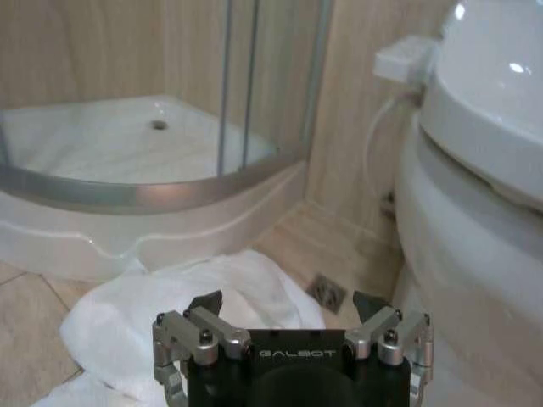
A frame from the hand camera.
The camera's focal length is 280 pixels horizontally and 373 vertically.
The camera sees the small floor drain near <327, 292> at a depth of 81.4 centimeters.
In terms of distance to the camera, between point <125, 56> and point <247, 120> the larger belongs to point <125, 56>.
The distance between the lens and point <197, 147> is 117.8 centimeters.
The camera sees point <42, 158> at a depth of 86.4 centimeters.
From the camera's viewpoint, the closer of point <110, 202> and point <232, 125> is point <110, 202>.
